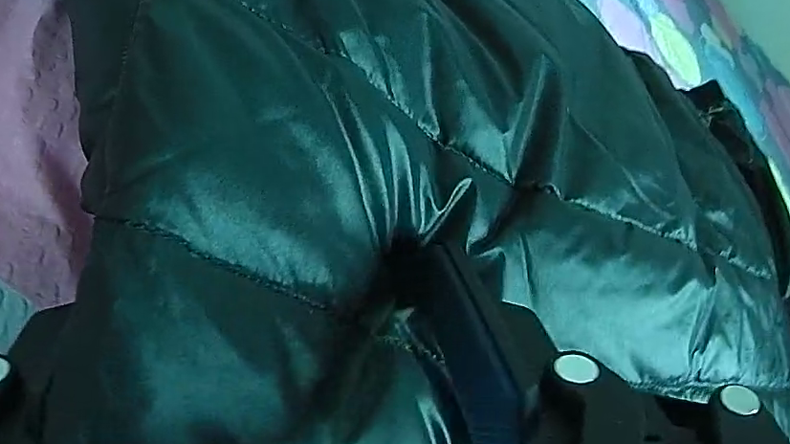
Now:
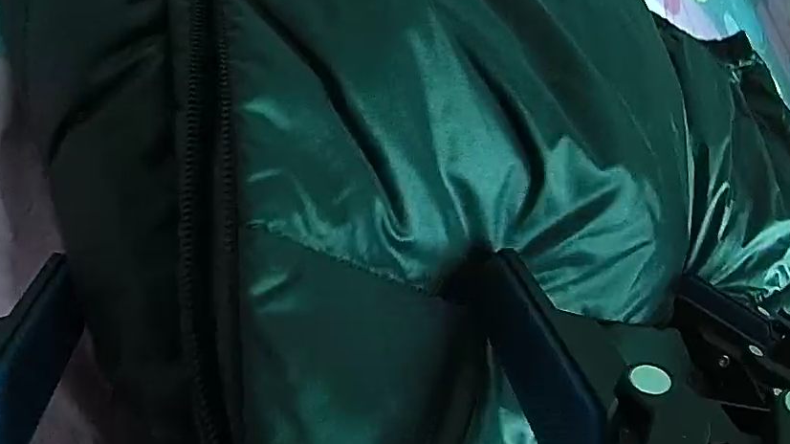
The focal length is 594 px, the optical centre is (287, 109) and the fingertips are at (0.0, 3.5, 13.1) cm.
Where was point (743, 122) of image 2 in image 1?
[708, 156]
